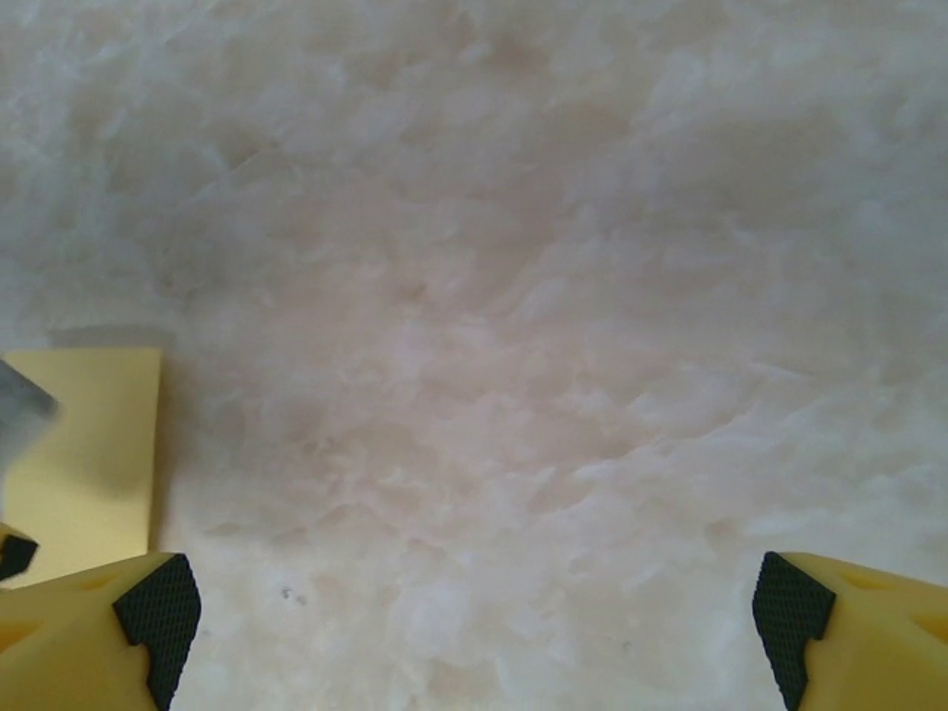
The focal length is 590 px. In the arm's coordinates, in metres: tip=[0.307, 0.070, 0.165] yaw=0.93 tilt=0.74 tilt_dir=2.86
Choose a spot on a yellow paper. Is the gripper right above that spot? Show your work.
Yellow paper: at (77, 495)
Spot straight below the gripper: (590, 531)
Error right in the picture ≈ -0.276 m
Error up in the picture ≈ 0.016 m
Picture right, in the arm's axes = (cos(yaw), sin(yaw)) = (cos(0.93), sin(0.93)) = (0.598, 0.802)
Picture up, in the arm's axes = (-sin(yaw), cos(yaw)) = (-0.802, 0.598)
Move = error right · picture right + error up · picture up = -0.276 · (0.598, 0.802) + 0.016 · (-0.802, 0.598) = (-0.178, -0.212) m
Goal = tip + move = (0.307, 0.070) + (-0.178, -0.212) = (0.129, -0.142) m
Distance to move = √((-0.178)² + (-0.212)²) = 0.277 m
Lined up (within 0.02 m)? 0.277 ≥ 0.02, so no
